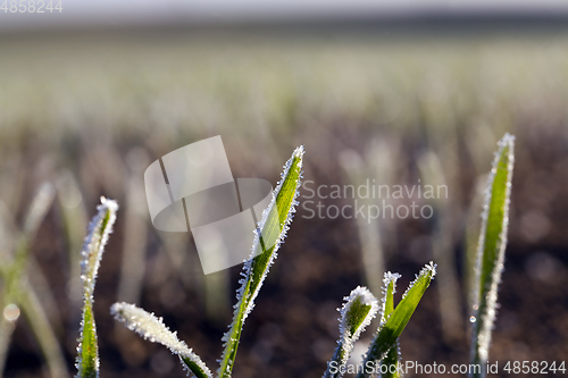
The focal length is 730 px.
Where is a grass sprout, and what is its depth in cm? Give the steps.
Position in the image: (492, 250)
Edges: (476, 375), (506, 134)
Size in pixels = sqrt((506 - 476)^2 + (375 - 134)^2) = 243 px
Physical size ≈ 5.0 cm
Depth = focal length * physical size / size in pixels = 730 * 5.0 / 243 = 15.0 cm
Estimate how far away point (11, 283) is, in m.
0.200
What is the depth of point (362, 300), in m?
0.146
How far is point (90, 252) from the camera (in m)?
0.145
